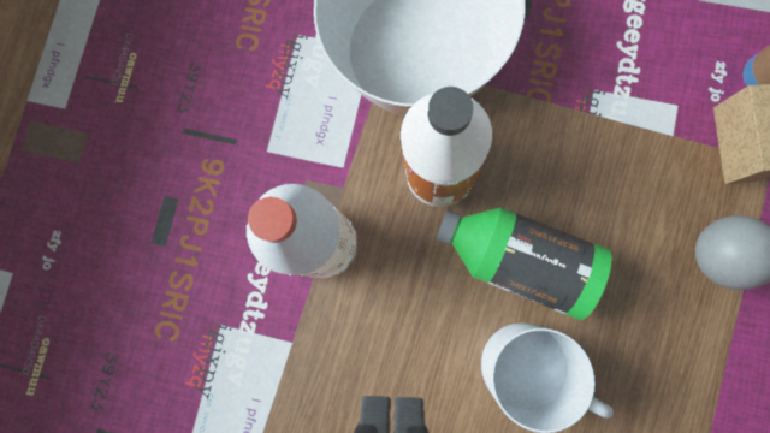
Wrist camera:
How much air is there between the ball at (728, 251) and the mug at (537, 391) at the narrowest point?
141 millimeters.

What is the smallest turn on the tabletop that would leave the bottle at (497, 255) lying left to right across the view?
22 deg.

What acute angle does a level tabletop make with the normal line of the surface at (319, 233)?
31 deg.

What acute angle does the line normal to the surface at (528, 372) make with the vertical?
0 deg.

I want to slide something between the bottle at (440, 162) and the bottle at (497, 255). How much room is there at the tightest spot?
9 millimeters.

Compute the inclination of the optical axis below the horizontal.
81 deg.

